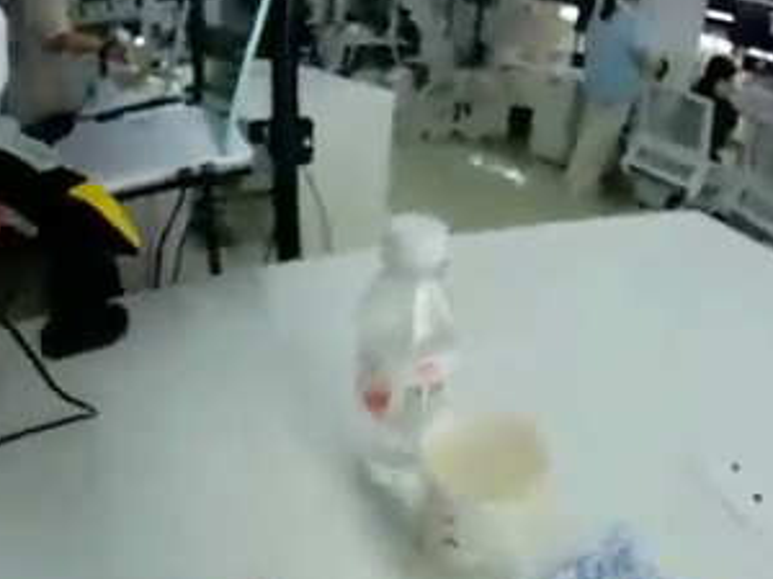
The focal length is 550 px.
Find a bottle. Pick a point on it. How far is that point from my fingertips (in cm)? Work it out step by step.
Where the fingertips would meet: pixel (486, 575), depth: about 12.8 cm
Bottle: pixel (403, 320), depth: about 28.8 cm
Ahead = object depth - fingertip depth = 28.8 - 12.8 = 16.0 cm
Right of the fingertips: about -3.1 cm
Down from the fingertips: about -7.3 cm
Total distance = sqrt(ahead^2 + right^2 + down^2) = sqrt(16.0^2 + (-3.1)^2 + (-7.3)^2) = 17.9 cm
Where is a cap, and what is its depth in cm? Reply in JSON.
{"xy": [416, 243], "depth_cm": 26.9}
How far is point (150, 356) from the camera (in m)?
0.452
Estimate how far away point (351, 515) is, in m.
0.335
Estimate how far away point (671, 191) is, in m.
2.711
